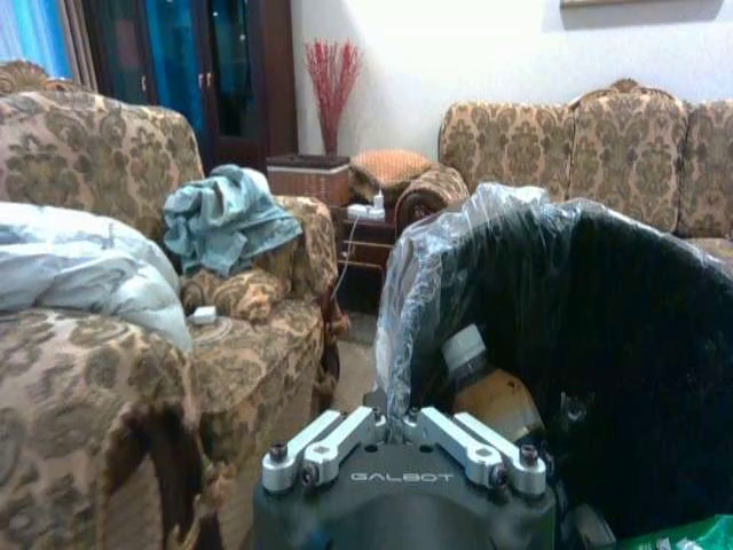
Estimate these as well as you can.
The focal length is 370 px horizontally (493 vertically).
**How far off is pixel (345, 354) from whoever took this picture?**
Roughly 192.3 centimetres.

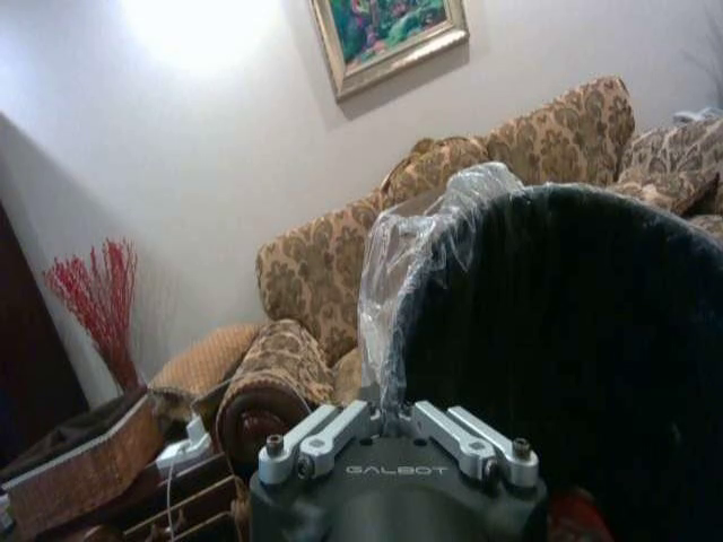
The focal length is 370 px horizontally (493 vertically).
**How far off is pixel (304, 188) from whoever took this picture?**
Roughly 209.8 centimetres.

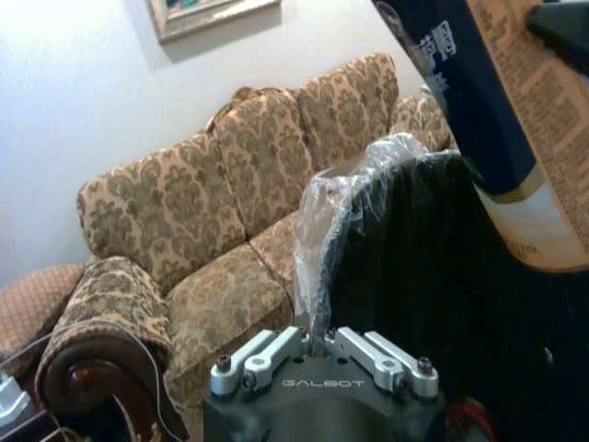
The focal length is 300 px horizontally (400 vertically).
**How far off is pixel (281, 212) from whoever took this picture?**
Roughly 181.9 centimetres.

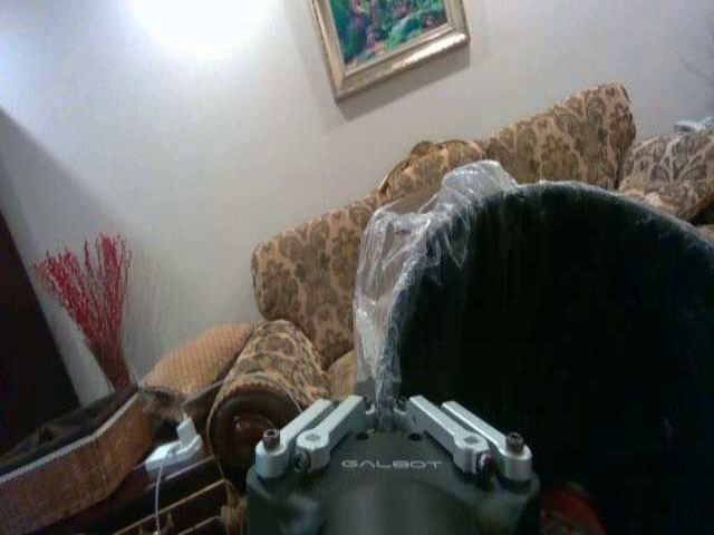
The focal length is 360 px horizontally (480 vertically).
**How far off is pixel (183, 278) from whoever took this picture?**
Roughly 202.6 centimetres.

